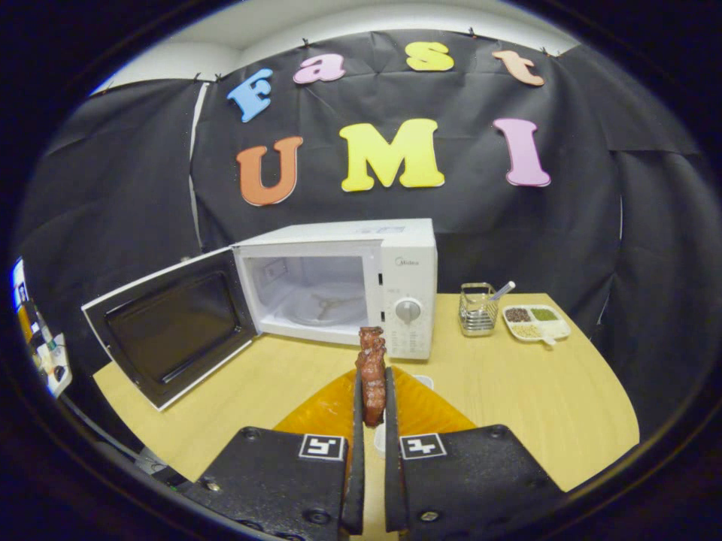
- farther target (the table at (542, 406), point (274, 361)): Point (274, 361)
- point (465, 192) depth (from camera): 708 mm
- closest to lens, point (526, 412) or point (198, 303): Point (526, 412)
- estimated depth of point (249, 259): 513 mm
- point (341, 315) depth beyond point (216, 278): 114 mm
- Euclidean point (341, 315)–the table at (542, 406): 486 mm
